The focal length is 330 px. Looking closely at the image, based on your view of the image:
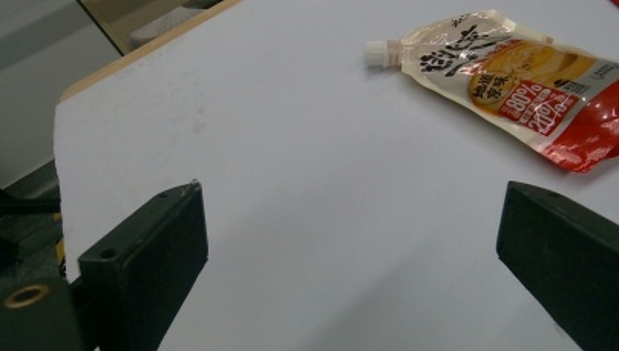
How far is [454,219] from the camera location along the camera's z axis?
16.6 cm

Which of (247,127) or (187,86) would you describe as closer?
(247,127)

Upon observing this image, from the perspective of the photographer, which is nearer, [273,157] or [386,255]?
[386,255]

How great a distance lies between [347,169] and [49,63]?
1.357m

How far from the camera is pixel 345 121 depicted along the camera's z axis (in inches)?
9.08

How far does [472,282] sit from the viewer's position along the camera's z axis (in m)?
0.146

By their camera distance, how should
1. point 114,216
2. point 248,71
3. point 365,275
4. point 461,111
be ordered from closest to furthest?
point 365,275, point 461,111, point 114,216, point 248,71

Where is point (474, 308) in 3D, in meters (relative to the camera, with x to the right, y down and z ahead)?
(0.070, 0.057, 0.140)

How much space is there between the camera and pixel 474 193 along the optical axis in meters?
0.172

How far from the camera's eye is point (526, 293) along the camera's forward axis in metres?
0.137

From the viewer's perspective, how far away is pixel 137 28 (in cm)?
125.8

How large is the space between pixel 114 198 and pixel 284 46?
195 millimetres

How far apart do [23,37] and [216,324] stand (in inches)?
53.16

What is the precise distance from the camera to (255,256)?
0.612ft

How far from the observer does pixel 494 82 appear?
0.192m

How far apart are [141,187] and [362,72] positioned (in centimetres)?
18.8

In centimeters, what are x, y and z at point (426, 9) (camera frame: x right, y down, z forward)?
(10.2, -14.4, 28.6)

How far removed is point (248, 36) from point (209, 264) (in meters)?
0.249

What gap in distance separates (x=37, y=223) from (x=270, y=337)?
4.855 feet

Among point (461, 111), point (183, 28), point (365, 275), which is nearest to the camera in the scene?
point (365, 275)

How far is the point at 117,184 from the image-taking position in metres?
0.257

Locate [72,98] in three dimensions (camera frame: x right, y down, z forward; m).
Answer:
(-0.260, -0.084, 0.368)

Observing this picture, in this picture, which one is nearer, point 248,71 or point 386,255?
point 386,255
